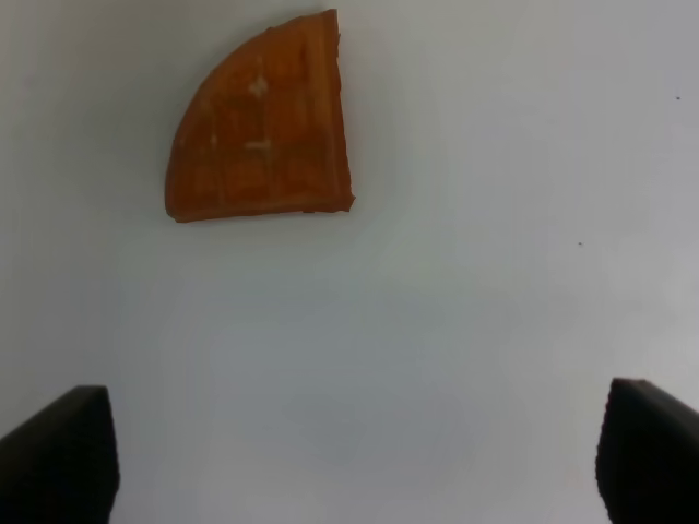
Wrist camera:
### Please report the distance between the lens and the point at 694,368.
30 cm.

### Please report the distance between the lens and the bakery @ 261,126.
28 cm.

### Please report the distance between the lens and the point at 45,361.
35 cm.

### Please report the distance between the lens and the point at 222,449.
34 cm.

### Please report the distance between the lens and the point at 513,359.
31 cm.

### Please report the distance between the lens and the point at 612,235.
30 cm.

### How far into the scene is the point at 201,304, counting from the camera?
33 cm.

